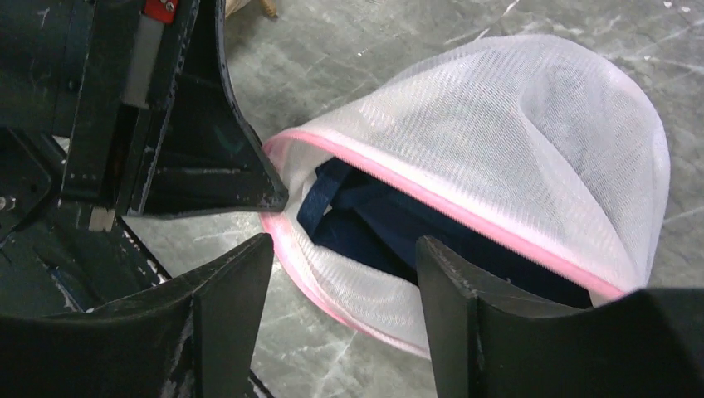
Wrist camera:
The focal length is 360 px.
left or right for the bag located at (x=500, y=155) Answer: right
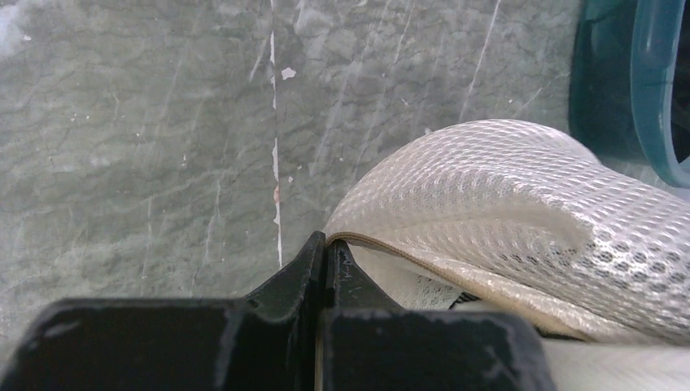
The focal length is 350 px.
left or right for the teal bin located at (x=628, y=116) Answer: right
